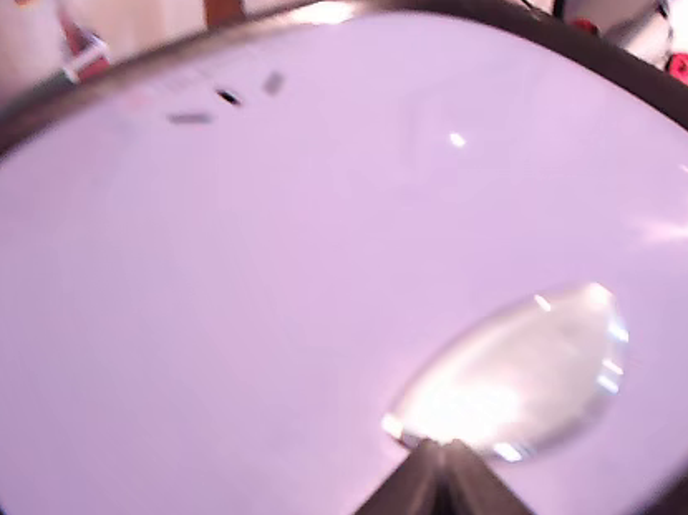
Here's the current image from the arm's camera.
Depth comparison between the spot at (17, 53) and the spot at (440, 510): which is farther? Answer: the spot at (17, 53)
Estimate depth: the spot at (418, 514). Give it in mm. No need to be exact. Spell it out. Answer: one hundred millimetres
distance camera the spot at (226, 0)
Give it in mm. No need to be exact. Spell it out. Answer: seven hundred seventy-five millimetres
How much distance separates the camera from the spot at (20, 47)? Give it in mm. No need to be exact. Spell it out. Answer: four hundred ninety millimetres
